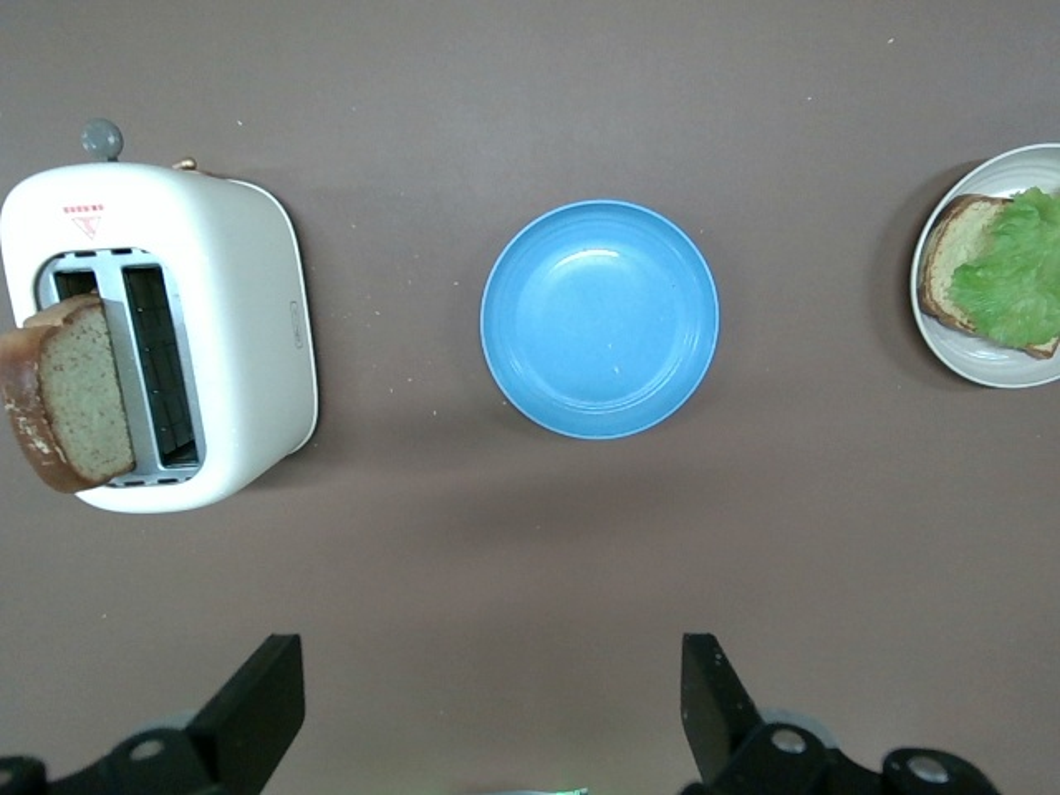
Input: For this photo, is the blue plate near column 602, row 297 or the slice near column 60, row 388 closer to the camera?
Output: The slice.
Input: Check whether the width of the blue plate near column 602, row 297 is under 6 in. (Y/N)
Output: N.
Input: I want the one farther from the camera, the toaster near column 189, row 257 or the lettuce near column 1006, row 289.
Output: The lettuce.
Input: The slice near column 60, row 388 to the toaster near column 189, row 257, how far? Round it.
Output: 10 cm.
